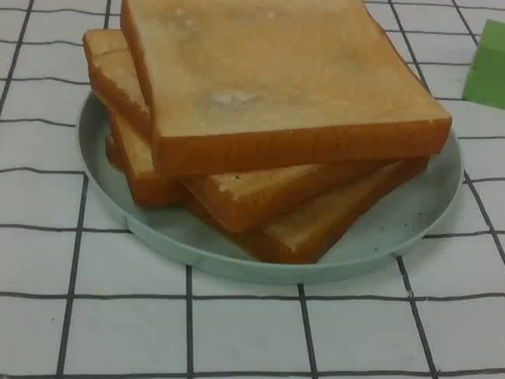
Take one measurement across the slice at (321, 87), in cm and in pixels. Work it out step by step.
Physical span ≈ 12.1 cm
Endpoints: (142, 87), (423, 87)
Span in pixels = 423 - 142 = 281 px
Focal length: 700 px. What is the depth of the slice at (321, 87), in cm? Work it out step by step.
Depth = focal length * physical span / span in pixels = 700 * 12.1 / 281 = 30.1 cm
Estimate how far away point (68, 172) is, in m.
0.339
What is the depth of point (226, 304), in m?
0.291
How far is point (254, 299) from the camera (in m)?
0.295
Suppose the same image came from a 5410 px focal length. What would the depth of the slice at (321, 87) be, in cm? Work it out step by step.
Depth = focal length * physical span / span in pixels = 5410 * 12.1 / 281 = 233.0 cm
